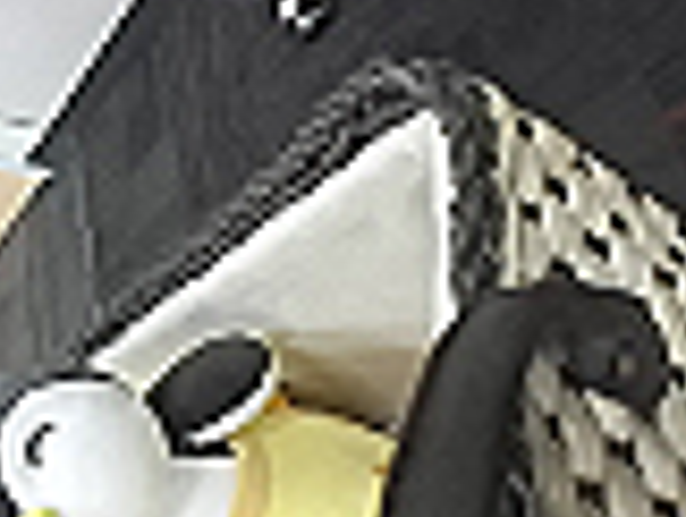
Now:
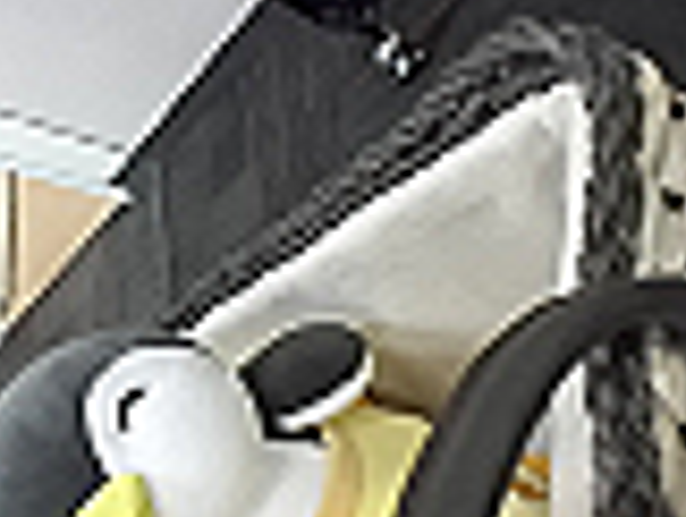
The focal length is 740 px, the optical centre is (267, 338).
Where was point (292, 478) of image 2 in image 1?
[201, 493]
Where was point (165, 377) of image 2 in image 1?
[71, 411]
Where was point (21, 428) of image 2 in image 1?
out of view
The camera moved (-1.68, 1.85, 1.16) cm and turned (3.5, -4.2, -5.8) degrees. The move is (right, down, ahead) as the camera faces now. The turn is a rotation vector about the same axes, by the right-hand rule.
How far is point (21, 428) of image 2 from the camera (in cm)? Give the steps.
Same point in image 1: out of view, so can't triangulate
Depth ~ 24.0 cm
